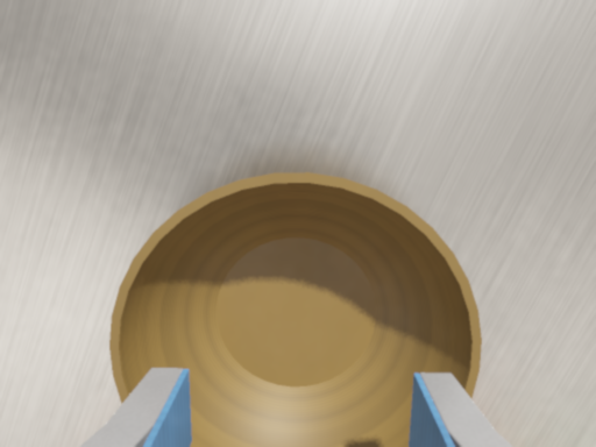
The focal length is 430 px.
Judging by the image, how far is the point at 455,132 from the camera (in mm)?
161

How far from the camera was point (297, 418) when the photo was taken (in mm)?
173

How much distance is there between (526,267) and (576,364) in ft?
0.163

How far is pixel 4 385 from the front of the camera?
0.183 metres

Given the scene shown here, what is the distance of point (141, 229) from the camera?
16.9cm

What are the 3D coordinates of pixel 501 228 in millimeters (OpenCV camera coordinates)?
(79, 2, 168)

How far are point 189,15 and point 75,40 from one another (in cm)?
4.2

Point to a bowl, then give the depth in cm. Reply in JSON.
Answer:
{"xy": [296, 313], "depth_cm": 17.1}

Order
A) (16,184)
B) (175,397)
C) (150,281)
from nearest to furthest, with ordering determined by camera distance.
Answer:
(175,397)
(150,281)
(16,184)

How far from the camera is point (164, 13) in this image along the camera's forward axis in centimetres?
15.2

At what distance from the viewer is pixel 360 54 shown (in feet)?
0.508

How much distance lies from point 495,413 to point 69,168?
0.661 ft

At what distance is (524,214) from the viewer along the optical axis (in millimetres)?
167

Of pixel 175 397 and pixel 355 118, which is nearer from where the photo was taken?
pixel 175 397

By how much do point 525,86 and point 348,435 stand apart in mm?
147

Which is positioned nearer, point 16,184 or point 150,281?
point 150,281

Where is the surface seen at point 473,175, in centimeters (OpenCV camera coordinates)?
(6.7, -1.8, 16.4)

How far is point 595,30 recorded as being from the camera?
153 mm
